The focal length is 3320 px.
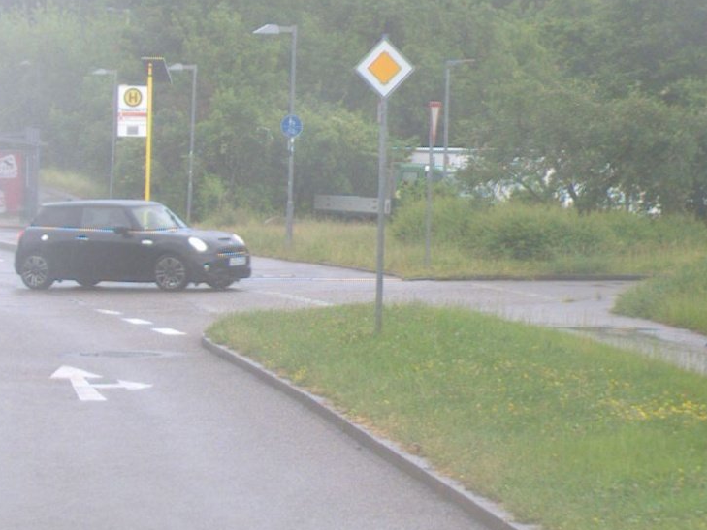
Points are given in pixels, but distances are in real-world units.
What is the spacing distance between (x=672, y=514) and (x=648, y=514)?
0.23 m

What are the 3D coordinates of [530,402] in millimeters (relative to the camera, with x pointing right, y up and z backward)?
(1256, -974, -23702)

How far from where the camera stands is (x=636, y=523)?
50.9 ft

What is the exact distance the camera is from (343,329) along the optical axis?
34339 millimetres

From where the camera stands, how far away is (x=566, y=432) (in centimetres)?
2095

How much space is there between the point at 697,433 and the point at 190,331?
20.1 metres

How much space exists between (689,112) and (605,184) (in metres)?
2.14

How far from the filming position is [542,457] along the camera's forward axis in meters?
19.1

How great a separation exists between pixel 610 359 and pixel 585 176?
33.1 m

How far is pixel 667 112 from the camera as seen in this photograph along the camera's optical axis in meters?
60.0

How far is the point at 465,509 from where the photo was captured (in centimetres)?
1832

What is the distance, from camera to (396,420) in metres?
23.8

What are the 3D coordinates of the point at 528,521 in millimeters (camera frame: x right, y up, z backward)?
(872, -1279, -16671)

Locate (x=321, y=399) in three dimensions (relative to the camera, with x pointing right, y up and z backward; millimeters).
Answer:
(-268, -1132, -28079)

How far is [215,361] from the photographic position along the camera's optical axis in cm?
3298

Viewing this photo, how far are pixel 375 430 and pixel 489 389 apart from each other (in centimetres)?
170

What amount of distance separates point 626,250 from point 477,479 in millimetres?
38746

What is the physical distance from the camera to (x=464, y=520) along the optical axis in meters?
17.7
